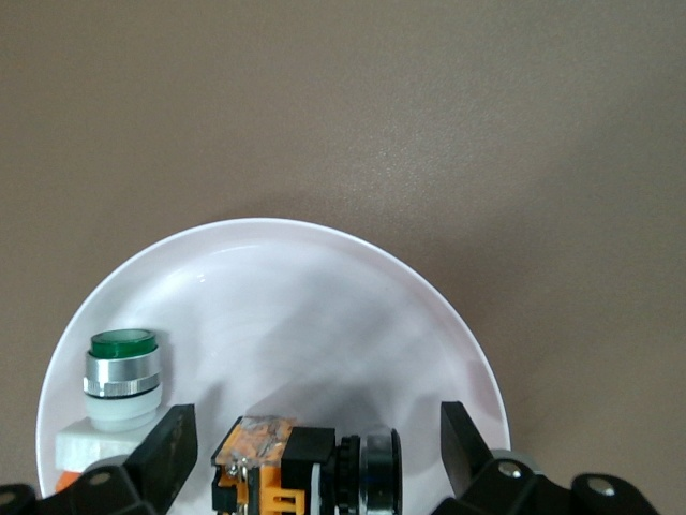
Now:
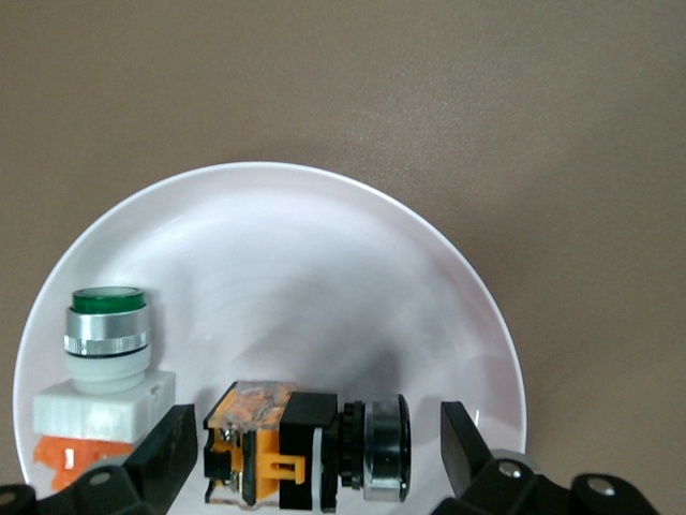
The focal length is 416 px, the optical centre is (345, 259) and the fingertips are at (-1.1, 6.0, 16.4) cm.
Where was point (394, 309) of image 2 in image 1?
[385, 345]
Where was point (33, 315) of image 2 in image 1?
[55, 359]
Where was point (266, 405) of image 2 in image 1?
[269, 440]
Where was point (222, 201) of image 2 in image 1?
[226, 250]
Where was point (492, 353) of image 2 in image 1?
[474, 374]
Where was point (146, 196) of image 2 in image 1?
[156, 250]
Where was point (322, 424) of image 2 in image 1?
[320, 460]
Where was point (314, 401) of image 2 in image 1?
[313, 436]
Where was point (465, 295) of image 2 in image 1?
[449, 331]
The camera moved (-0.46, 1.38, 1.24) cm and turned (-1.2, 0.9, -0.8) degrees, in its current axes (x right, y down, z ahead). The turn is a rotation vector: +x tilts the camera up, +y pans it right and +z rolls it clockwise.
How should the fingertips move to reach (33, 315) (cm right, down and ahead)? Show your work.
In image 1: (55, 359)
Lens distortion: small
With the camera's turn undone = (55, 359) rotated by (1.2, -0.9, 0.8) degrees = (45, 347)
Shift in y = 347 - 315 = 32 px
Pixels from centre = 347 - 259 = 88 px
Depth = (focal length * move down - pixels from centre * move ahead) / shift = (416 * 1.38 - 88 * 1.24) / 32 = (574.08 - 109.12) / 32 = 464.96 / 32 = 14.5 cm
Right of the camera = (x - centre x) * depth / focal length = (33 - 345) * 14.5 / 416 = -10.9 cm
Down from the camera = (y - centre y) * depth / focal length = (315 - 259) * 14.5 / 416 = 2.0 cm
From the fingertips = (right, down, depth) - fingertips = (-10.9, 2.0, 14.5) - (-1.1, 6.0, 16.4) = (-9.8, -4.0, -1.9) cm
Between the fingers? no
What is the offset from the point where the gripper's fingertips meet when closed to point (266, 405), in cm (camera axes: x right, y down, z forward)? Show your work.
In image 1: (269, 440)
Lens distortion: small
With the camera's turn undone = (269, 440) rotated by (1.2, -0.9, 0.8) degrees = (260, 429)
Shift in y = 429 - 405 = 24 px
Pixels from centre = 429 - 259 = 170 px
Depth = (focal length * move down - pixels from centre * move ahead) / shift = (416 * 1.38 - 170 * 1.24) / 24 = (574.08 - 210.8) / 24 = 363.28 / 24 = 15.1 cm
Right of the camera = (x - centre x) * depth / focal length = (266 - 345) * 15.1 / 416 = -2.9 cm
Down from the camera = (y - centre y) * depth / focal length = (405 - 259) * 15.1 / 416 = 5.3 cm
From the fingertips = (right, down, depth) - fingertips = (-2.9, 5.3, 15.1) - (-1.1, 6.0, 16.4) = (-1.8, -0.7, -1.3) cm
Between the fingers? yes
